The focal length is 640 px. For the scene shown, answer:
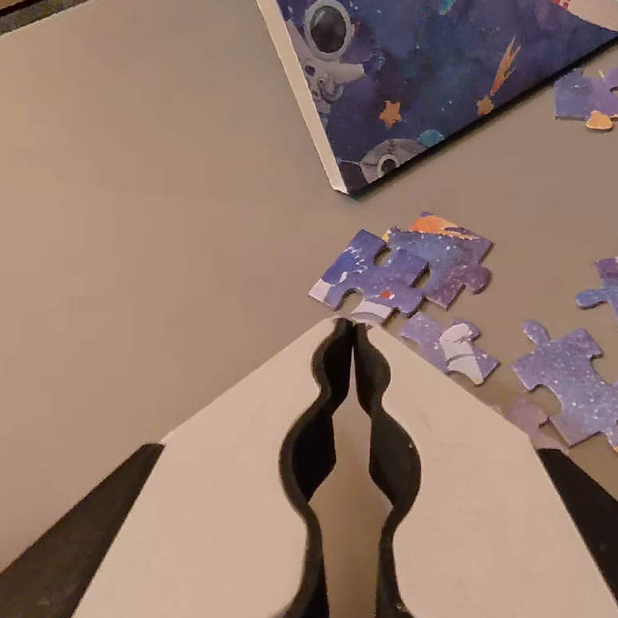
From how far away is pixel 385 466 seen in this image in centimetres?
10.5

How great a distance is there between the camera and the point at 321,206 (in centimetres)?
23.6

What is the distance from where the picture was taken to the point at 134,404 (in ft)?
0.657

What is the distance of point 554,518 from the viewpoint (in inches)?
3.07

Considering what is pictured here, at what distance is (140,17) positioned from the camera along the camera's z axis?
1.013ft

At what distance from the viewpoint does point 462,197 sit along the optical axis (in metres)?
0.230

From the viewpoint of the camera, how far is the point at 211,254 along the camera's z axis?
0.230m
